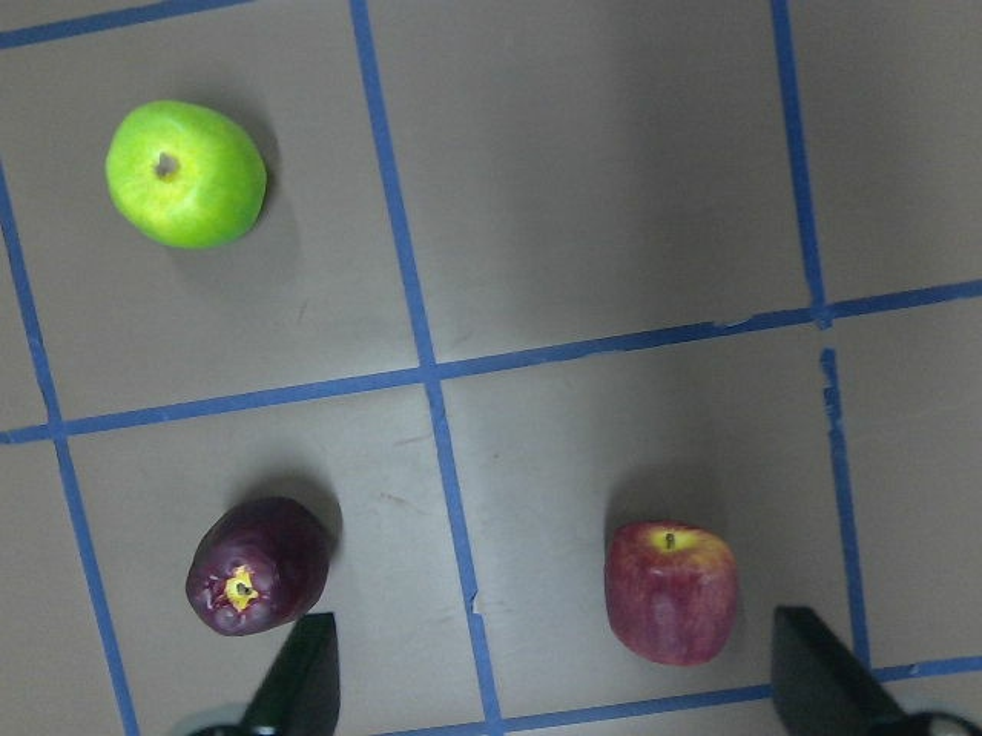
in the photo, which way should the gripper shift sideways to get out of the way of the dark purple apple at pixel (257, 574)?
1. left
2. right
2. right
To bring the dark purple apple at pixel (257, 574) to the red apple at pixel (669, 571), is the motion to the right or to the left in the image?
1. right
2. left
1. right
Which horizontal direction does the red apple at pixel (669, 571) take toward the green apple at pixel (186, 172) in this image, right or left?
1. left
2. right
1. left
So the gripper's too far from the green apple at pixel (186, 172) — which way should it move in the image, up or down?
1. up
2. down
1. up
